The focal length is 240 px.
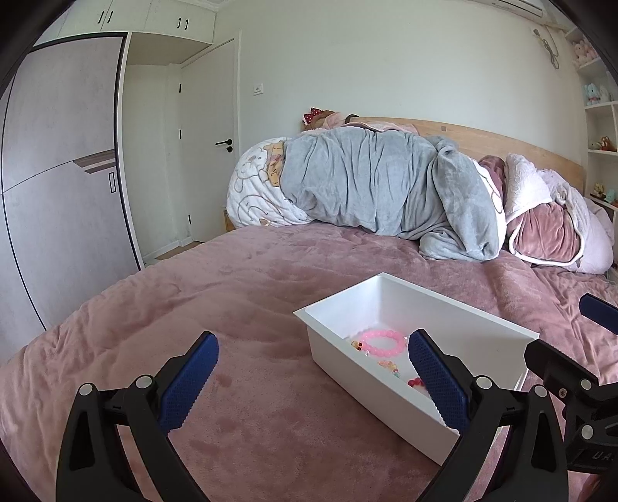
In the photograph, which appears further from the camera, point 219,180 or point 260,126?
point 219,180

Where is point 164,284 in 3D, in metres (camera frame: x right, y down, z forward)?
(-0.356, 0.041, 0.497)

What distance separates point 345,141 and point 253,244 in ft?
1.748

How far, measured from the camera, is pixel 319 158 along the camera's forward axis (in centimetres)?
82.9

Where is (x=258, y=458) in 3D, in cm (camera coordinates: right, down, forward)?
(-6.0, 21.8, 20.1)

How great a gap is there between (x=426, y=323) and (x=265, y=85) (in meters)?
1.855

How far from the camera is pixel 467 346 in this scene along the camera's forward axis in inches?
10.93

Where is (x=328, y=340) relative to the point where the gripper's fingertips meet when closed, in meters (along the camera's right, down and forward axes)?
(0.020, 0.050, 0.135)

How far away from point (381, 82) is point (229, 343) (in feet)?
4.992

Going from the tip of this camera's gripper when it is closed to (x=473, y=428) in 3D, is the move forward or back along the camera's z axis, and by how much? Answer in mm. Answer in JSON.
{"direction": "back", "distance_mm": 87}

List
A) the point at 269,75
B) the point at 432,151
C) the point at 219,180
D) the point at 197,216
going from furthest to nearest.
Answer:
the point at 197,216
the point at 219,180
the point at 269,75
the point at 432,151

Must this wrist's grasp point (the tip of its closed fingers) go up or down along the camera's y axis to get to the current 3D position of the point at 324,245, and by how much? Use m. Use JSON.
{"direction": "up", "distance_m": 0.103}

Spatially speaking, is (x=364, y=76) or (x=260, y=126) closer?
(x=364, y=76)

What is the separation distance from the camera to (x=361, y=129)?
2.806 ft

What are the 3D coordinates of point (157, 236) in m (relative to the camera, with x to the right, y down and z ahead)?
(-1.600, -0.313, 2.085)

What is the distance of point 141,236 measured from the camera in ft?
6.213

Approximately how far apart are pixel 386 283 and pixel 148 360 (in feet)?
1.414

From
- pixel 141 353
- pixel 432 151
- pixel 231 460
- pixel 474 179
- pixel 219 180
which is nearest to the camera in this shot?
pixel 231 460

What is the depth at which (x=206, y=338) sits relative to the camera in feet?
0.321

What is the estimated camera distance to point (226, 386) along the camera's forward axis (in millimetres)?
294

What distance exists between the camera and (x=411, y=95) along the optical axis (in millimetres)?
1023

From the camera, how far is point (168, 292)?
1.571 feet

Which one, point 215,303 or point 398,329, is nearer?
point 398,329

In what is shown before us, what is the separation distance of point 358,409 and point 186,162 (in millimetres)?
2555

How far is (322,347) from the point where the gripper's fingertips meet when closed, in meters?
0.192

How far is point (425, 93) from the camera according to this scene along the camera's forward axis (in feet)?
3.210

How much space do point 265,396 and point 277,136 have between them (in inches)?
65.98
